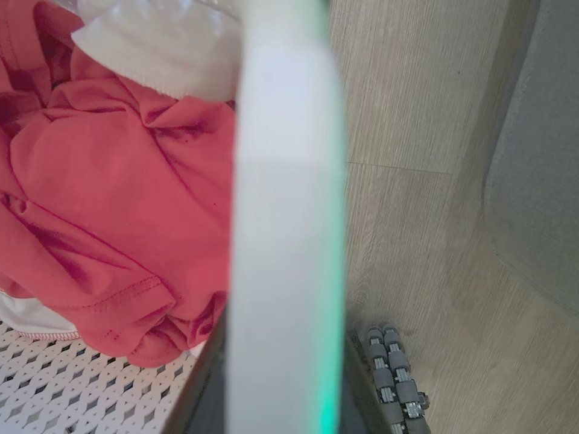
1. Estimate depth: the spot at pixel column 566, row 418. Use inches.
18.1 in.
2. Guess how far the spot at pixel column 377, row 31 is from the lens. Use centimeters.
36.7 cm.
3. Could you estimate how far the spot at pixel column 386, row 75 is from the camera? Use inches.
14.9 in.
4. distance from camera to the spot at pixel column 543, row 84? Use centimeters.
22.7 cm.
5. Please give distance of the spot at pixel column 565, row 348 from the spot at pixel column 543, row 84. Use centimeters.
41.6 cm.
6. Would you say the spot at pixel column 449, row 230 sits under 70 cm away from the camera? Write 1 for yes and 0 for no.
1
